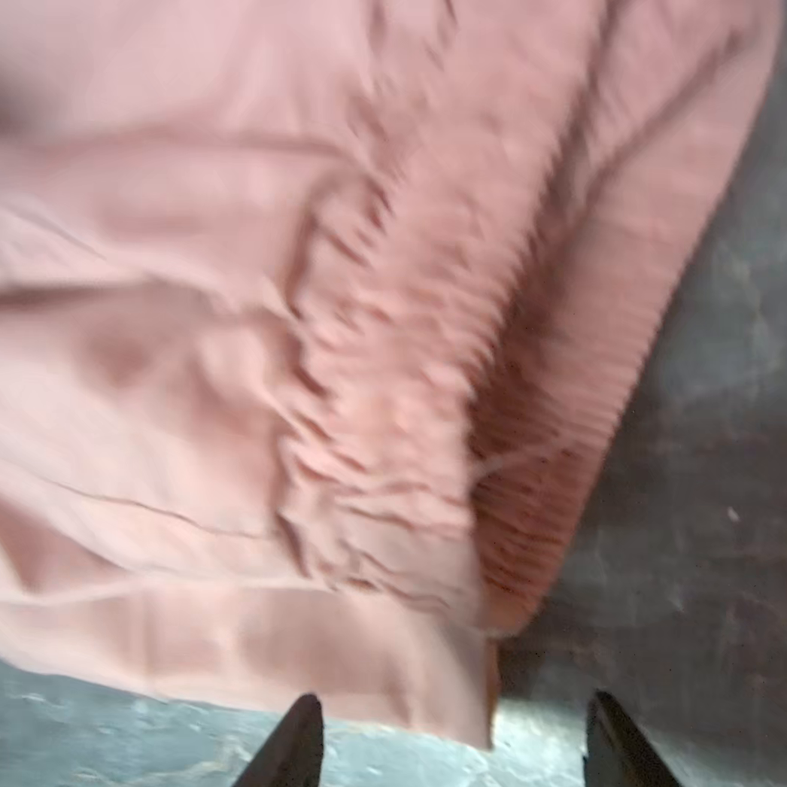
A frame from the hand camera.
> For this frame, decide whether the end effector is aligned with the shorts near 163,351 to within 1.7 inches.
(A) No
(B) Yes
A
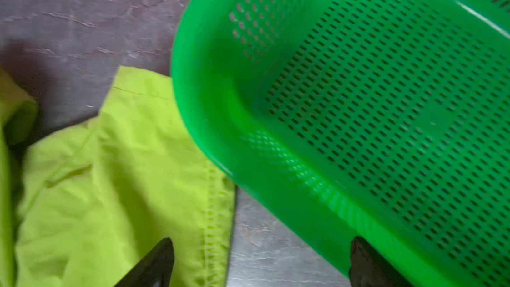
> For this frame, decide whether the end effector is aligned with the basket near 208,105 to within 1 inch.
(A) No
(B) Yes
A
